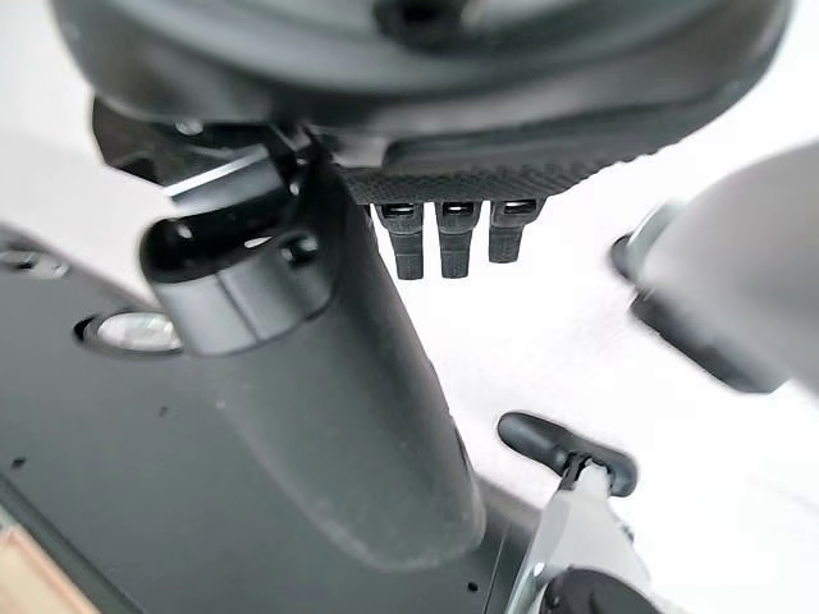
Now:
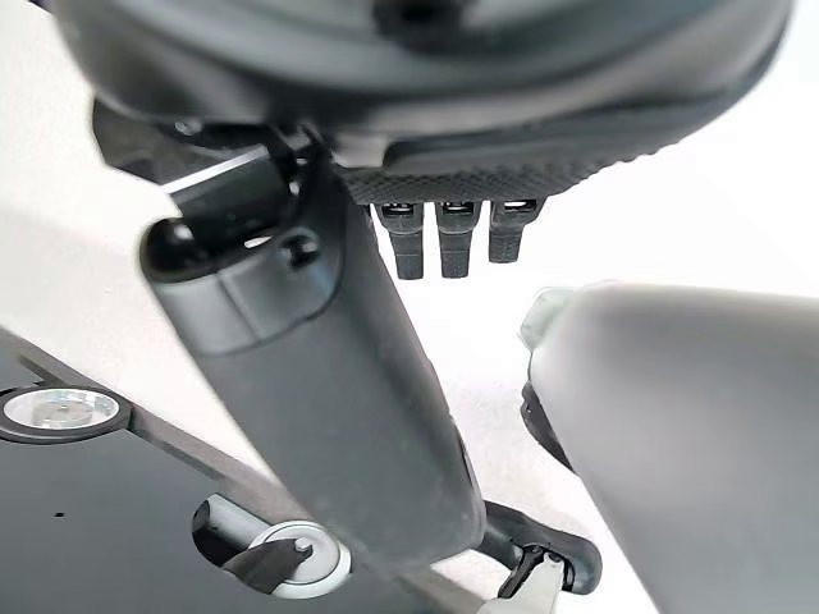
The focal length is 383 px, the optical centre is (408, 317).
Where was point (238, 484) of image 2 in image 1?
hidden
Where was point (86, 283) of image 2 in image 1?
hidden
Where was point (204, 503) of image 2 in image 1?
hidden
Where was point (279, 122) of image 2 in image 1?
on the gripper
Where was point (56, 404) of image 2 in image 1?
[144, 326]
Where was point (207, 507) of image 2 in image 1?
hidden
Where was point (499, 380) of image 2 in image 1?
[547, 307]
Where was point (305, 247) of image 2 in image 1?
on the gripper
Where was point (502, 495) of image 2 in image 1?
[544, 412]
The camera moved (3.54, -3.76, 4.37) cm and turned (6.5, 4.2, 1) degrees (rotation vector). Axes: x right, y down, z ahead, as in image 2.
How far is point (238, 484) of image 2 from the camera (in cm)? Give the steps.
Match in image 1: hidden, so can't triangulate
Estimated depth ≈ 60.5 cm
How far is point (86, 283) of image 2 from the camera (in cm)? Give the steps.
Match in image 1: hidden, so can't triangulate
Estimated depth ≈ 72.6 cm
